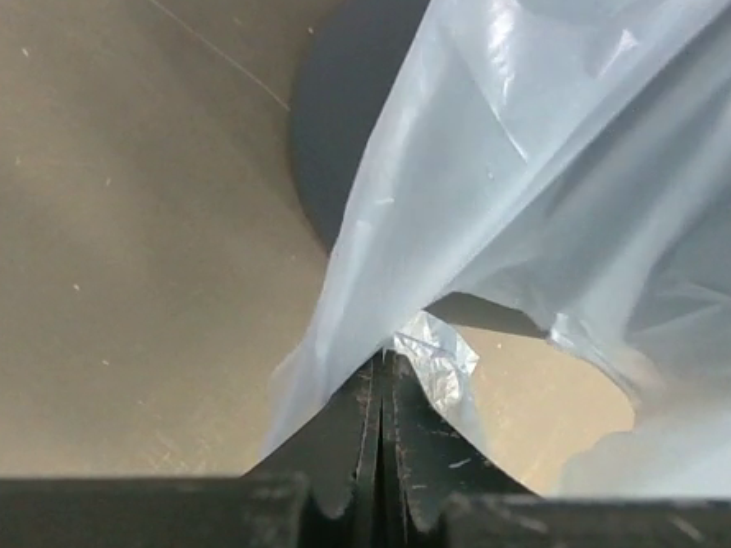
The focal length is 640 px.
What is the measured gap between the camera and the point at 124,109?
0.232 meters

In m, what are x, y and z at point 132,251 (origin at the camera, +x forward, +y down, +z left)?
(0.232, -0.008, 0.084)

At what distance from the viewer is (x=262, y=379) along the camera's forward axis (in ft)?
0.831

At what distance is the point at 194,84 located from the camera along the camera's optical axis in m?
0.245

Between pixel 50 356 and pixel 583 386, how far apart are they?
0.257m

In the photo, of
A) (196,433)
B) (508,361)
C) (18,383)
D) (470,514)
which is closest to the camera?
(470,514)

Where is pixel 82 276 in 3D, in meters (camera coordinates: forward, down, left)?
(0.224, 0.001, 0.098)

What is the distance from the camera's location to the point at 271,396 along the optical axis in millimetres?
252

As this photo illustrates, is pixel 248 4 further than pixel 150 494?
Yes

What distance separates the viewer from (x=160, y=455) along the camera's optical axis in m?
0.234

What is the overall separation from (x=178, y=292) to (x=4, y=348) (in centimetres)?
5.9

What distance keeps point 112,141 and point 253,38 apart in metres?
0.070

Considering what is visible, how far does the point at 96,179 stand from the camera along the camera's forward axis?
22.7cm

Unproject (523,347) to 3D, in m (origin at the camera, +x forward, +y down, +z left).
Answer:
(0.319, 0.037, -0.079)

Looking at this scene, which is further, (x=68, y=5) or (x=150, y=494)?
(x=68, y=5)

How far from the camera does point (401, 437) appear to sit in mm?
94

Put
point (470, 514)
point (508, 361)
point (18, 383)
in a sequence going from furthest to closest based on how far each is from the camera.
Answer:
point (508, 361) > point (18, 383) > point (470, 514)

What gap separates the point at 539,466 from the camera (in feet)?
1.058

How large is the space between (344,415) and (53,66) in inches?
7.20

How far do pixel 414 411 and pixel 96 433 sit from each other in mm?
159

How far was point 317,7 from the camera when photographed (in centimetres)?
27.0

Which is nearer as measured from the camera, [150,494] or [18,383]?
[150,494]
